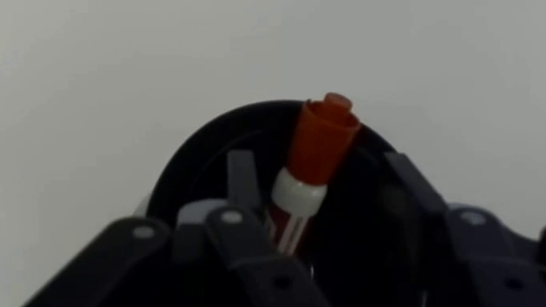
What depth does the camera see the marker at (321, 145) at in m? Approx. 0.180 m
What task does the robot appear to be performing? Handling a marker at a dark container
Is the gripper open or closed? Open
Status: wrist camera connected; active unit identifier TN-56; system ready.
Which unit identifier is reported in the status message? The reported unit identifier is TN-56.
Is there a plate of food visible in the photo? No, there is no plate of food visible in the photo.
